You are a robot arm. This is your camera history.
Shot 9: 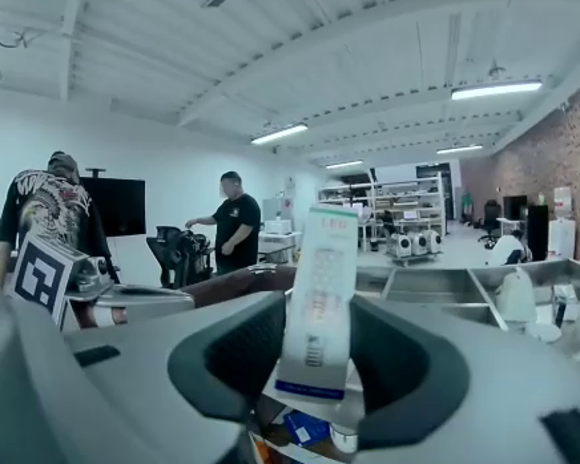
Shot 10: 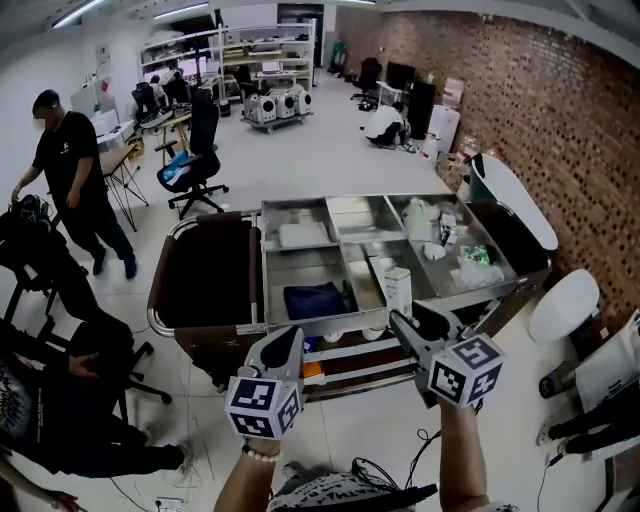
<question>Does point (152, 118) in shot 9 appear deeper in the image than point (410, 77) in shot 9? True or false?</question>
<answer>True</answer>
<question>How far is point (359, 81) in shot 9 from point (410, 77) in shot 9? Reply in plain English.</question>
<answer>distance from point (359, 81) in shot 9 to point (410, 77) in shot 9 is roughly 2.3 ft</answer>
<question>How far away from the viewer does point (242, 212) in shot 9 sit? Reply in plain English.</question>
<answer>Point (242, 212) in shot 9 is at a depth of 5.9 ft.</answer>
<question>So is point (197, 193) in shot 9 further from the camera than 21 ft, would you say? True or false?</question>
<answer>False</answer>
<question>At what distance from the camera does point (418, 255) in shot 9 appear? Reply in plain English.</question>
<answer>The range from the camera to point (418, 255) in shot 9 is 11.0 ft.</answer>
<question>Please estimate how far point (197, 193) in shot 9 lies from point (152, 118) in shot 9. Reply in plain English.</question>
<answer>The direct distance between point (197, 193) in shot 9 and point (152, 118) in shot 9 works out to 4.9 ft.</answer>
